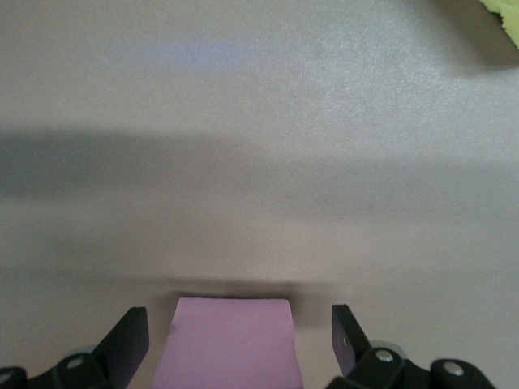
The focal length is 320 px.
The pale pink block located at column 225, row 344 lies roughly 3 centimetres from the fingertips.
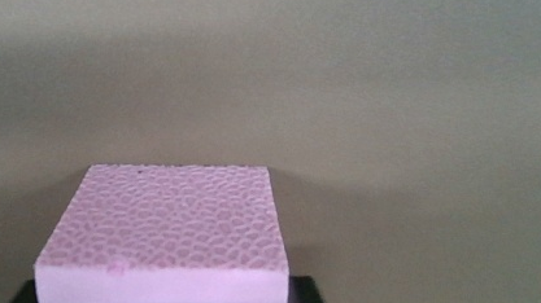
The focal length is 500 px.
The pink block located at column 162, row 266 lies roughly 6 centimetres from the fingertips.
